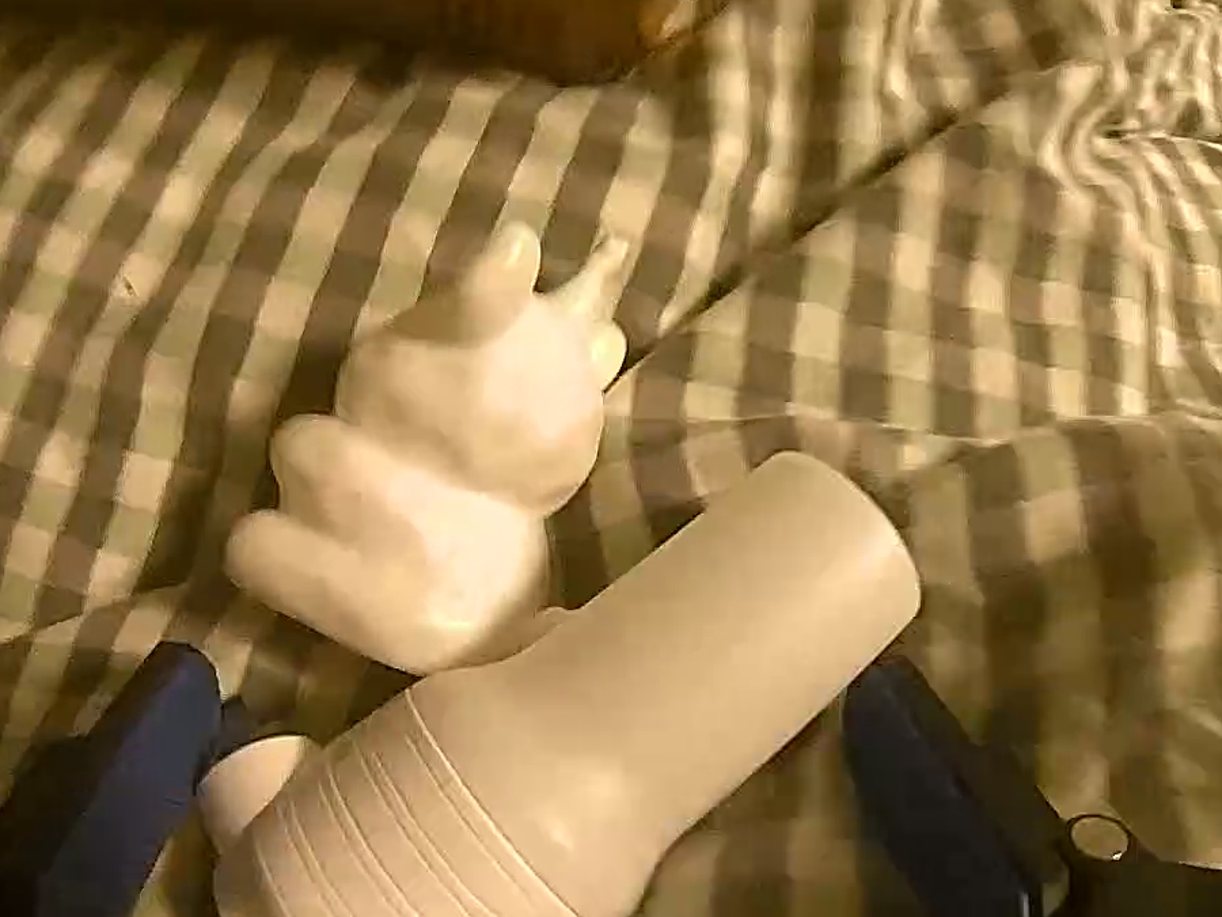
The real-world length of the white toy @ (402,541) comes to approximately 6.6 centimetres.
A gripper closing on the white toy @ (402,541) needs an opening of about 4.0 centimetres.
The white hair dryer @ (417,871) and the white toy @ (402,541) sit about 4.7 centimetres from each other.
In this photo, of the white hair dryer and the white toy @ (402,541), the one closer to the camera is the white hair dryer.
